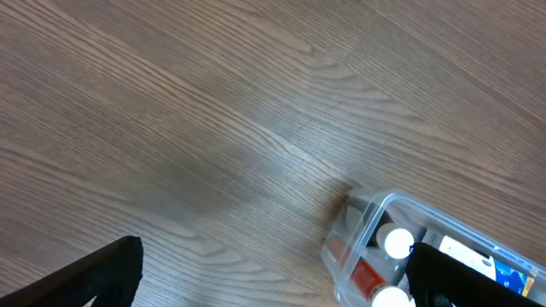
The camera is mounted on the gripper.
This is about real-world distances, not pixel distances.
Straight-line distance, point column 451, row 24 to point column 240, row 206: 38.6 cm.
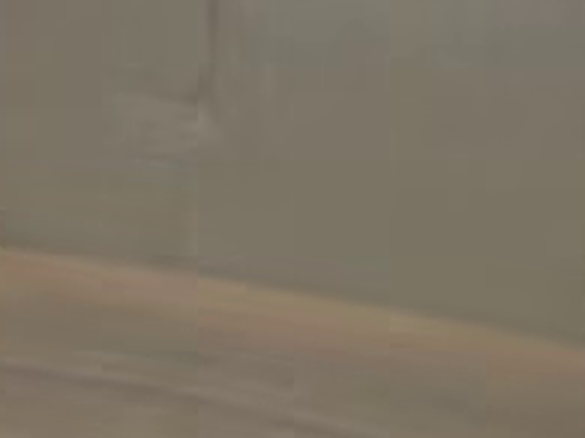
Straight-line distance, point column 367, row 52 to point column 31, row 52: 21.2 cm.
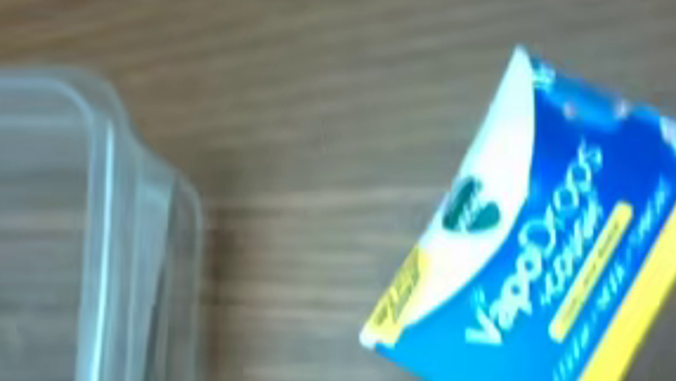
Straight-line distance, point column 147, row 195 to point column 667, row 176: 16.3 cm.
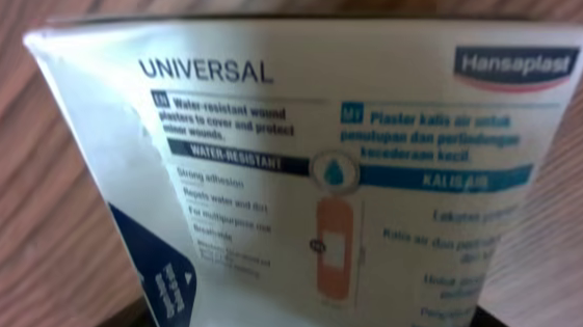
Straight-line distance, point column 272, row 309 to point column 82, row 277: 9.5 cm.
